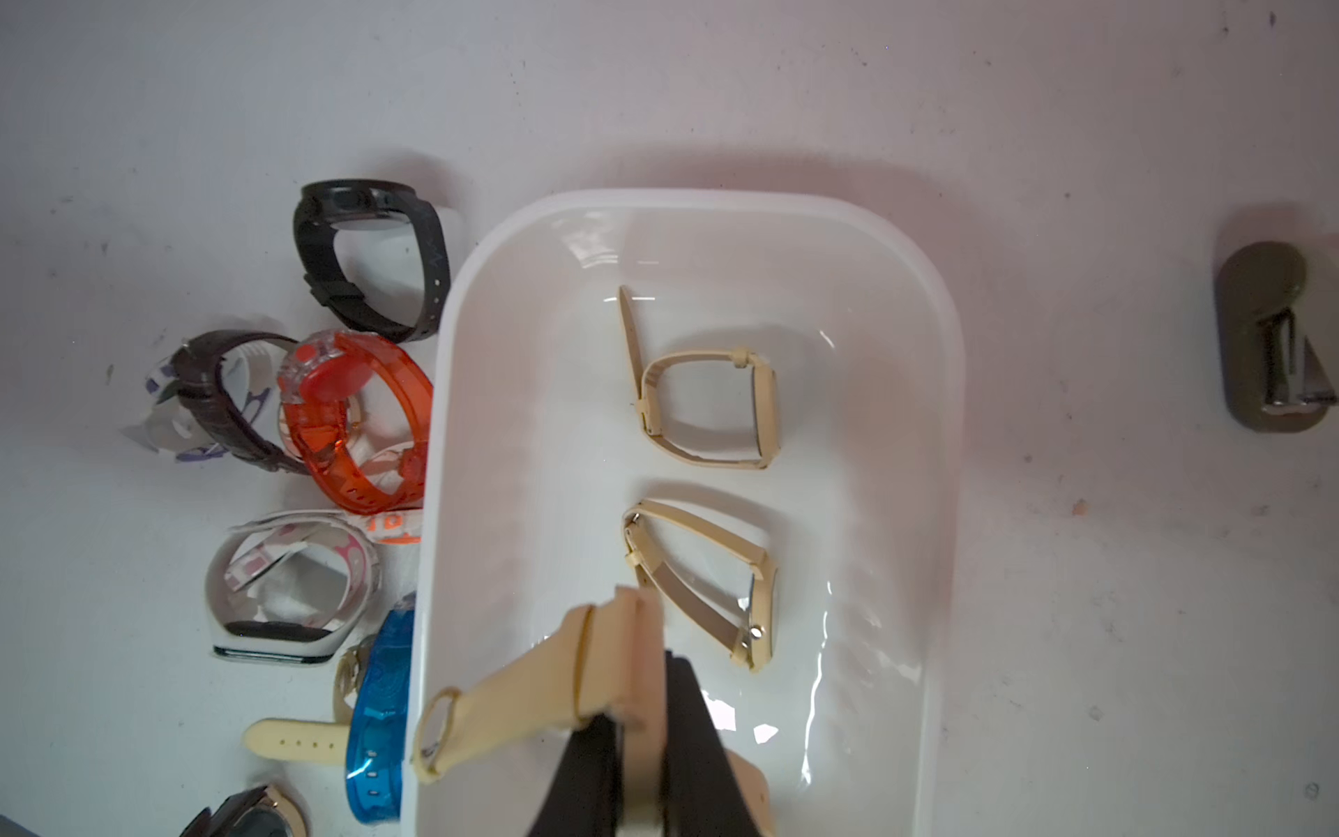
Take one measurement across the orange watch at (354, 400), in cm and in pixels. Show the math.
Real size ≈ 7.1 cm
Opposite edges: (345, 508), (360, 332)
Apparent size = sqrt((360 - 345)^2 + (508 - 332)^2) = 177 px
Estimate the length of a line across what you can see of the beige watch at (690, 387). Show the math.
Real size ≈ 4.5 cm
Opposite edges: (660, 447), (709, 350)
Apparent size = sqrt((709 - 660)^2 + (447 - 350)^2) = 109 px
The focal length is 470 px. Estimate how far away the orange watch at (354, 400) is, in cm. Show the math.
Depth = focal length * real size / apparent size = 470 * 7.1 / 177 = 18.9 cm
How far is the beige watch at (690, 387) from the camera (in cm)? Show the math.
Depth = focal length * real size / apparent size = 470 * 4.5 / 109 = 19.4 cm
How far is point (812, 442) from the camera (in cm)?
20.1
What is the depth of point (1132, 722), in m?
0.187
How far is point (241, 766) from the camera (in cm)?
23.6
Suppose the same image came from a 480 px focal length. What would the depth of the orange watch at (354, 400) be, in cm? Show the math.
Depth = focal length * real size / apparent size = 480 * 7.1 / 177 = 19.3 cm
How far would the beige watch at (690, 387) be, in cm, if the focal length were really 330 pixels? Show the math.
Depth = focal length * real size / apparent size = 330 * 4.5 / 109 = 13.6 cm
